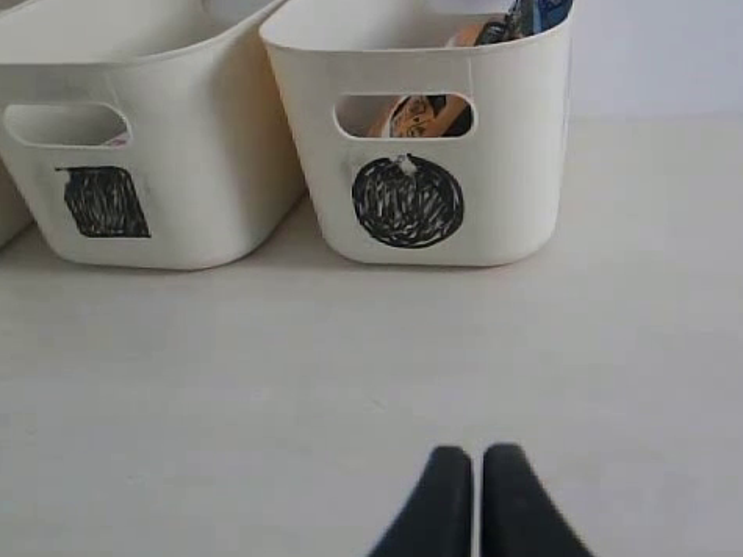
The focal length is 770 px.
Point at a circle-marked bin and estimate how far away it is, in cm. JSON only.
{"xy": [360, 35], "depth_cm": 59.4}
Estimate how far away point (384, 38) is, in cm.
62.0
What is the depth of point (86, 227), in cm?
49.6
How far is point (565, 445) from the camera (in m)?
0.359
